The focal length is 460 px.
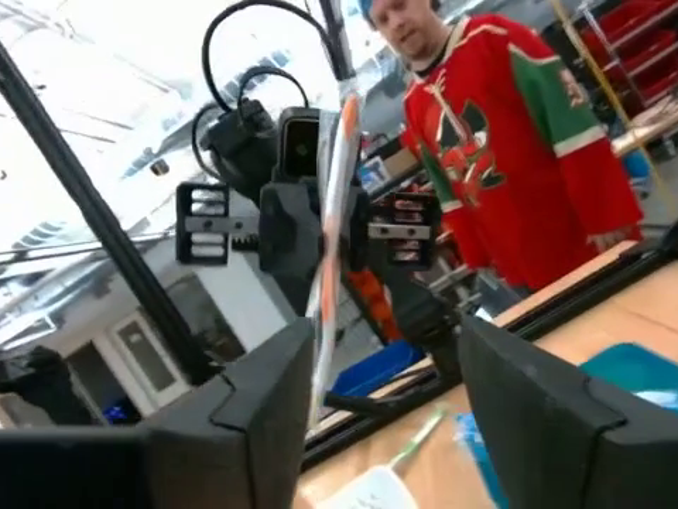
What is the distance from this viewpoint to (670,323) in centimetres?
54.8

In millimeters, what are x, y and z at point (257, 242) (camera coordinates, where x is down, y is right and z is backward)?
(-8, -56, -321)

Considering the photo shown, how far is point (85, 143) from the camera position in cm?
398.0

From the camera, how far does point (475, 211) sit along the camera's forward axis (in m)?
1.042

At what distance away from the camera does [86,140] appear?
3.971 meters

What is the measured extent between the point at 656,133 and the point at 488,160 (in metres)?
1.733

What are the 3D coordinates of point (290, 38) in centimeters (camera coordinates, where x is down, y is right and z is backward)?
(-191.3, -43.3, -409.3)

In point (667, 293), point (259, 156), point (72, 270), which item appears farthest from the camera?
point (72, 270)

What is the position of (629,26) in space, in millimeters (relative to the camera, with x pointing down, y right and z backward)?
(-2271, 2891, -4557)

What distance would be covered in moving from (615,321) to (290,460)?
0.670m

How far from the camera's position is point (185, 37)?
11.747ft

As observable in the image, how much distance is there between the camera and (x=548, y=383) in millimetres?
70

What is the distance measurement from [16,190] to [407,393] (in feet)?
14.209

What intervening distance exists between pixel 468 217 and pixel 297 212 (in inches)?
33.95

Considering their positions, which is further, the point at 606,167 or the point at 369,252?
the point at 606,167

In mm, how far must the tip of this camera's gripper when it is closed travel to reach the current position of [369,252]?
216

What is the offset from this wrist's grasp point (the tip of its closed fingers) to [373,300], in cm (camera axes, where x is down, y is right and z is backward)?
(26.2, 20.1, -271.5)

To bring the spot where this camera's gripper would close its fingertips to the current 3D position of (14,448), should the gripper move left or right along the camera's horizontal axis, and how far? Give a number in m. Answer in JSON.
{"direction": "left", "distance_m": 0.036}

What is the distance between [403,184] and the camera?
2.489 metres

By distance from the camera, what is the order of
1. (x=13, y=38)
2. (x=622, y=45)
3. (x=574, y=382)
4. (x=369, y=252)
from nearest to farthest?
(x=574, y=382), (x=369, y=252), (x=13, y=38), (x=622, y=45)

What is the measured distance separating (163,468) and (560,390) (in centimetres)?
5.6

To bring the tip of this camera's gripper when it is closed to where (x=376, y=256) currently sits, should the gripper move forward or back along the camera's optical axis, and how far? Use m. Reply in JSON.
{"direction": "forward", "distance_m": 0.223}

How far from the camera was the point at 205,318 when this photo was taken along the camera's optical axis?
17.868 feet

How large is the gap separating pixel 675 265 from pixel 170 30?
12.106ft

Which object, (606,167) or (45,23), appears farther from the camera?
(45,23)

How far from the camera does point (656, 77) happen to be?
4510mm

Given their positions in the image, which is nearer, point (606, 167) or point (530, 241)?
point (606, 167)
